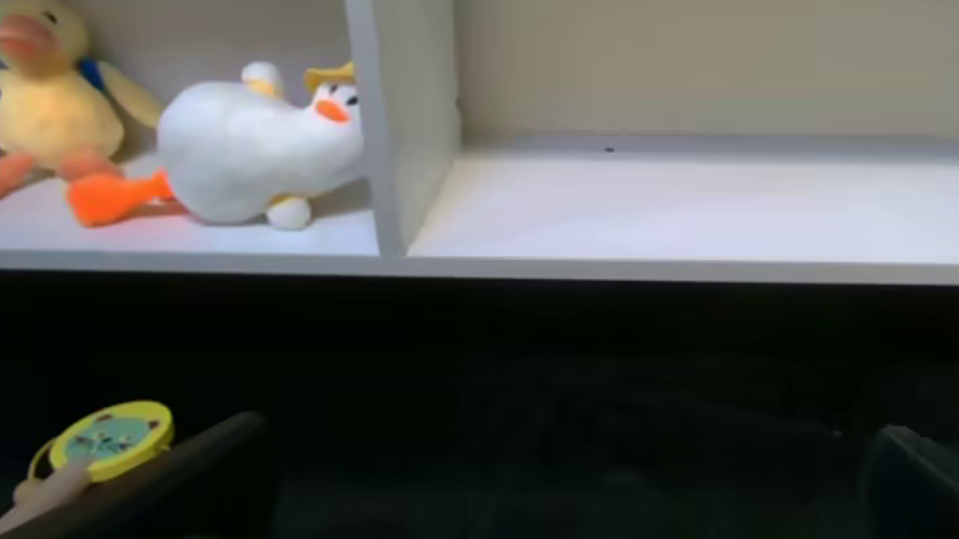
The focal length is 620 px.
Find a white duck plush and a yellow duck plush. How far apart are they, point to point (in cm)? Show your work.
White duck plush: pixel (259, 155), depth ≈ 30.0 cm
Yellow duck plush: pixel (57, 123), depth ≈ 35.9 cm
Offset across the image ≈ 15.2 cm
Depth offset = 35.9 - 30.0 = 5.9 cm
Straight-line distance = √(offset across the image² + depth offset²) = √(15.2² + 5.9²) = 16.3 cm
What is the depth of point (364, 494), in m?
0.284
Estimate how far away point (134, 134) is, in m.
0.408
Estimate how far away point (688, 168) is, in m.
0.423
